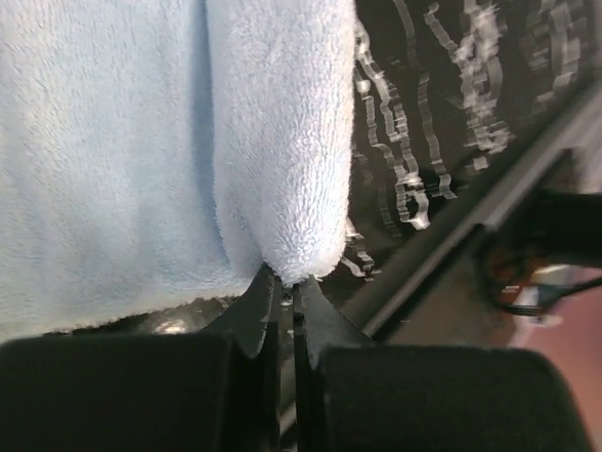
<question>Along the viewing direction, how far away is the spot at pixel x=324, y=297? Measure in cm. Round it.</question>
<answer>Approximately 11 centimeters.</answer>
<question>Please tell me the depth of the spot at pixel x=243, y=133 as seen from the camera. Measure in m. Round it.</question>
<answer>Approximately 0.13 meters.</answer>
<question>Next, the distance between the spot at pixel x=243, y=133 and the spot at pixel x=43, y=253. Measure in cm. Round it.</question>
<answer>Approximately 7 centimeters.</answer>
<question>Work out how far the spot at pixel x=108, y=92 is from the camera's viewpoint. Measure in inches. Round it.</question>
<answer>Approximately 5 inches.</answer>
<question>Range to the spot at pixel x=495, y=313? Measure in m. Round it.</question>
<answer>Approximately 0.33 meters.</answer>
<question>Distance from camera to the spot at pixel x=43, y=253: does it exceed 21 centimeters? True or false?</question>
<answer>False.</answer>
